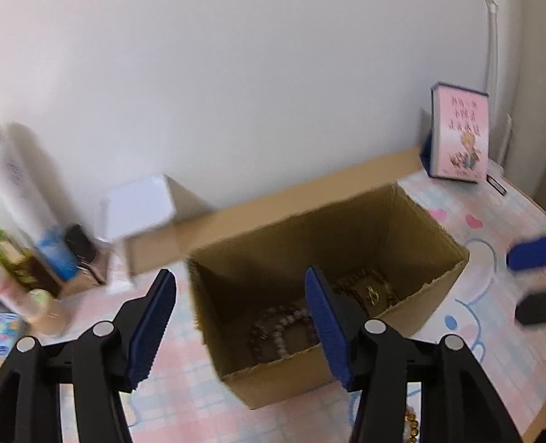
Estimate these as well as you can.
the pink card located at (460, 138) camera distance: 14.0 inches
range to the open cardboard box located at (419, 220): 7.6 inches
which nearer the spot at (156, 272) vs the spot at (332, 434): the spot at (332, 434)
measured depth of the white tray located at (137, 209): 11.4 inches
